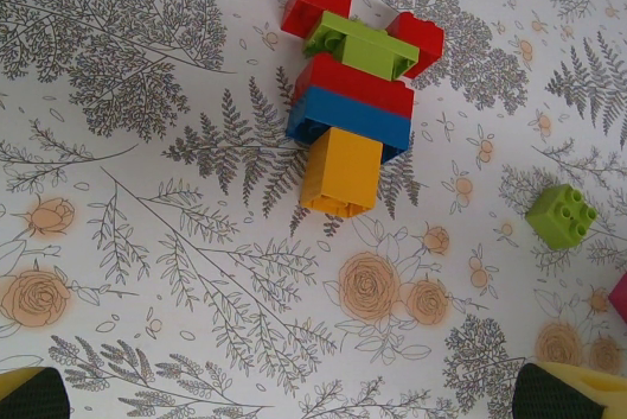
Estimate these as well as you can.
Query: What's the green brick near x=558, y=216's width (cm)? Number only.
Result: 3.7
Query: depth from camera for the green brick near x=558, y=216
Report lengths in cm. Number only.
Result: 29.9
